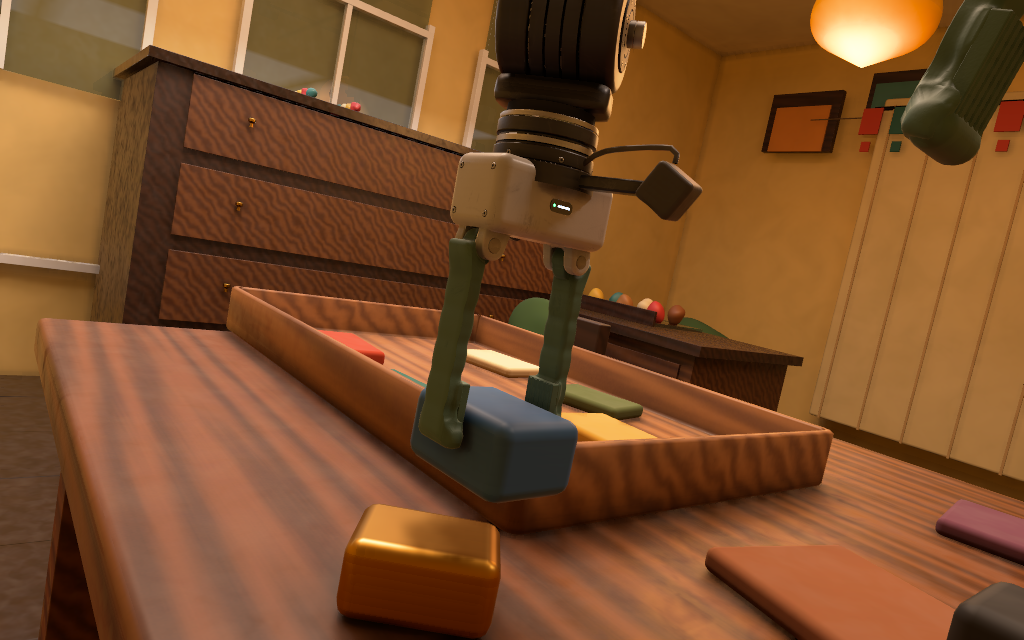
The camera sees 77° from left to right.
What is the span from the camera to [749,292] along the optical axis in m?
5.33

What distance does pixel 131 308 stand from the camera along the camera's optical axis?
98.38 inches

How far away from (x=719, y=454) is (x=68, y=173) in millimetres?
3333

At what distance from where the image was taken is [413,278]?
3251 millimetres

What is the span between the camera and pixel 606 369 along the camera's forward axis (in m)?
1.22

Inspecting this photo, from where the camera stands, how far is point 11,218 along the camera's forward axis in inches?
113.98

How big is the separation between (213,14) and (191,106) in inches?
42.06

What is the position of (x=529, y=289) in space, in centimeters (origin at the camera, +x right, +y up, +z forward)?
(10.1, 17.6, 372.3)

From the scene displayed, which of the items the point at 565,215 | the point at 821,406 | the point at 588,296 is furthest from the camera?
the point at 821,406

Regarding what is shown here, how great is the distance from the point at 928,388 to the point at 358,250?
11.787 ft

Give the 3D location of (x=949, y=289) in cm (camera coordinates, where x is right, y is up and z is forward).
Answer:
(273.7, 19.1, 403.0)

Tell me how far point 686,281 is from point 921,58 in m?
2.36

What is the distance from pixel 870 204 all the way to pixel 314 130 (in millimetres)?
3702

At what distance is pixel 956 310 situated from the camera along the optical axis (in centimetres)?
399.2

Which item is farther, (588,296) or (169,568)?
(588,296)

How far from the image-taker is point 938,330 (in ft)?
13.31

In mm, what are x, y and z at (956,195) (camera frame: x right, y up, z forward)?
(2792, 782, 4047)

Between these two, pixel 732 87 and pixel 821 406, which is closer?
pixel 821 406

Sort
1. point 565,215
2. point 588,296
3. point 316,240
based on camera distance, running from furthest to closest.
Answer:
point 588,296
point 316,240
point 565,215

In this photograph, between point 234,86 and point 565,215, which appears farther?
point 234,86

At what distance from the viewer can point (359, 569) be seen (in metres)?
0.38

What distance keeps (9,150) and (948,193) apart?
513.5cm

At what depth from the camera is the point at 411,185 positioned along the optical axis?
312.3 centimetres
